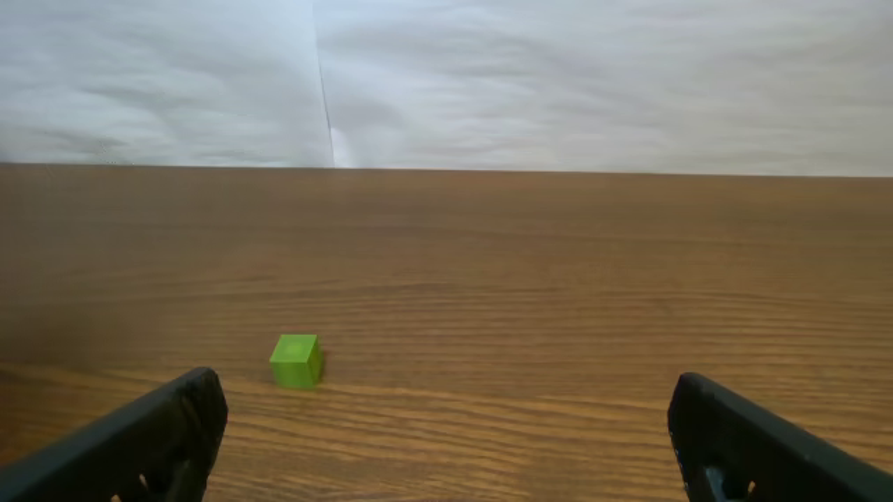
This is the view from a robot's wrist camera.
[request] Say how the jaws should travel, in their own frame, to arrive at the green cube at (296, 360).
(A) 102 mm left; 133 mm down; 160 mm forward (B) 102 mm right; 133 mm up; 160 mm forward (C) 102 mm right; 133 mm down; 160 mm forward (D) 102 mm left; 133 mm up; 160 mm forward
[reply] (A)
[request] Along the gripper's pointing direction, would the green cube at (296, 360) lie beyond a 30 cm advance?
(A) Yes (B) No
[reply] (B)
